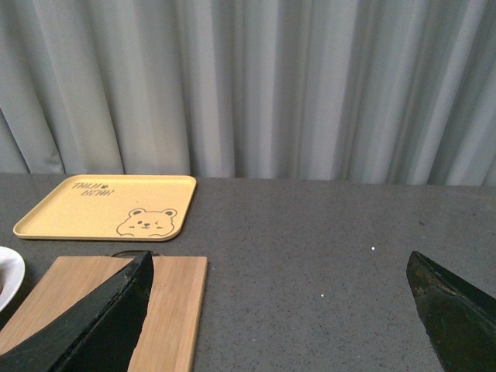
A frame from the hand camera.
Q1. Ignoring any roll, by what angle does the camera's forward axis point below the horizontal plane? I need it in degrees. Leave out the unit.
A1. 29

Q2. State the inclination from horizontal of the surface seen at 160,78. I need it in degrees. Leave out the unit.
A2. 88

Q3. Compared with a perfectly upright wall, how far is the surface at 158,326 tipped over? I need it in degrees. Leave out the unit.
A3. 88

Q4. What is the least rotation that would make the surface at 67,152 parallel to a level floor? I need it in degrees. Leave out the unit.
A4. 89

